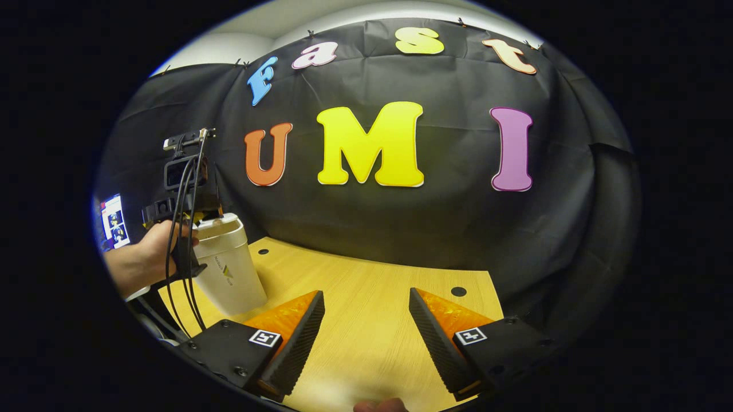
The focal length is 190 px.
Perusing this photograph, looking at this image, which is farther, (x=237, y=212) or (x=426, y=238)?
(x=237, y=212)

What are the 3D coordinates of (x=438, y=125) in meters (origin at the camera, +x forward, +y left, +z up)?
(0.446, -0.203, 0.282)

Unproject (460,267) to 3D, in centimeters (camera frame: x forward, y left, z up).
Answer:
(59.2, -34.4, -23.7)

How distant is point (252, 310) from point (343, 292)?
0.293 metres

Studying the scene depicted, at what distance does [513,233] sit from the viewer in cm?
46.1

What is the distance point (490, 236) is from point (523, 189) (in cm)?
20.7

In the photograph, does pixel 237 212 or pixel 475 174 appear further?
pixel 237 212

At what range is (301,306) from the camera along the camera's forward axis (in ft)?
0.360

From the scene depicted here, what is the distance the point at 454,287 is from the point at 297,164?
2.455ft

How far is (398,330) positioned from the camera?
14.30 inches

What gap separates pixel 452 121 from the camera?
0.428 metres

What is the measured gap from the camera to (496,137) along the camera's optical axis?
0.388m

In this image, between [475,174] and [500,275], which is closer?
[475,174]

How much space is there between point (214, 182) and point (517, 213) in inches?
54.33

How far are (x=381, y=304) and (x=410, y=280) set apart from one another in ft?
0.527

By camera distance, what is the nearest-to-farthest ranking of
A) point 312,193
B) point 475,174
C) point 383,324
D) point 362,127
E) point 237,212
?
point 383,324 < point 475,174 < point 362,127 < point 312,193 < point 237,212

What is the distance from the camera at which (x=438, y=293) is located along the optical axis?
0.492 meters

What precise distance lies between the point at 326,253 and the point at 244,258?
1.360 feet

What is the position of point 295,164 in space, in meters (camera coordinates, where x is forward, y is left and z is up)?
(0.635, 0.274, 0.203)

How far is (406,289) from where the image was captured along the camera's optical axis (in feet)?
1.734

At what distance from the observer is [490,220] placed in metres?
0.478

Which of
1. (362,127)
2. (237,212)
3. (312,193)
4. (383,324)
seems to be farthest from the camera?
(237,212)

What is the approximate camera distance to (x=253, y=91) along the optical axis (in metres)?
0.603
